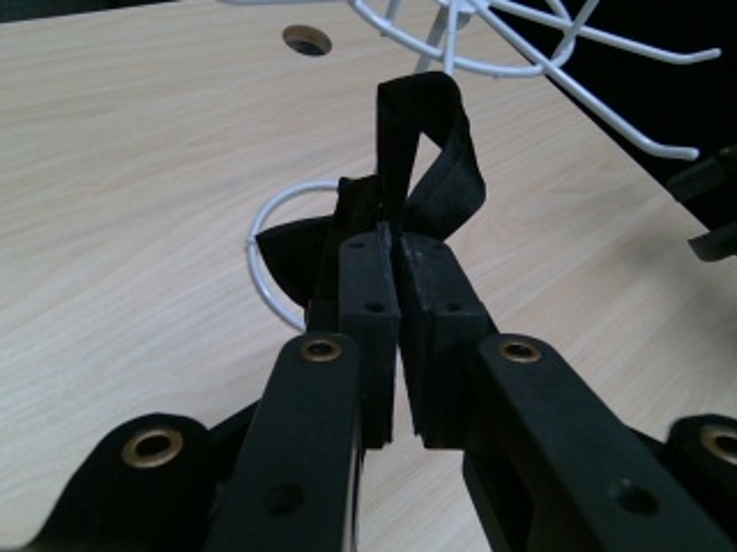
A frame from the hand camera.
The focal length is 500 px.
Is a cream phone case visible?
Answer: No
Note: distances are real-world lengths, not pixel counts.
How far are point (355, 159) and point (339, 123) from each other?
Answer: Straight-line distance, point (355, 159) to point (339, 123): 1.7in.
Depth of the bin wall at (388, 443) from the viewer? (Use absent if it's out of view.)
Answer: absent
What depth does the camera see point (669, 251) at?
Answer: From the lens, point (669, 251) is about 19.1in away.
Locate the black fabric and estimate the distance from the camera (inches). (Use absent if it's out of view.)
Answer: (397, 169), 5.4in
